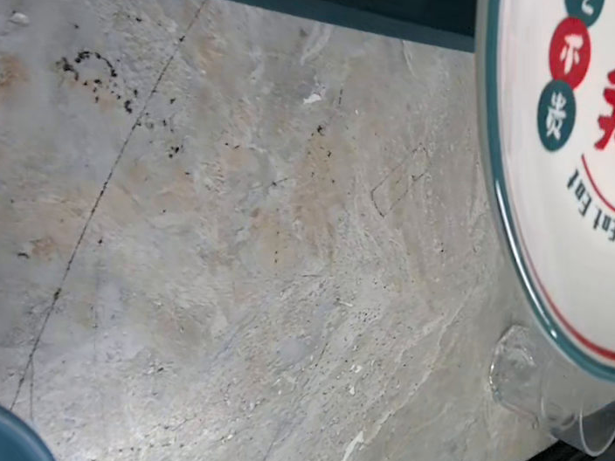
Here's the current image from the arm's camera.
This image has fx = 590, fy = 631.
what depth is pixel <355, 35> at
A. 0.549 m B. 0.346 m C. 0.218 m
B
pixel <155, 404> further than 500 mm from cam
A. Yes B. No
B
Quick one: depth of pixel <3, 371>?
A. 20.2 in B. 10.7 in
B
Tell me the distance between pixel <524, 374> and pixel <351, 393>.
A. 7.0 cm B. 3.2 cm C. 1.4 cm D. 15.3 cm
D
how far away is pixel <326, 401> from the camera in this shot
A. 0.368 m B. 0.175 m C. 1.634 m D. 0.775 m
A
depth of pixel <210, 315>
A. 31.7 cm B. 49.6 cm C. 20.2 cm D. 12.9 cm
A
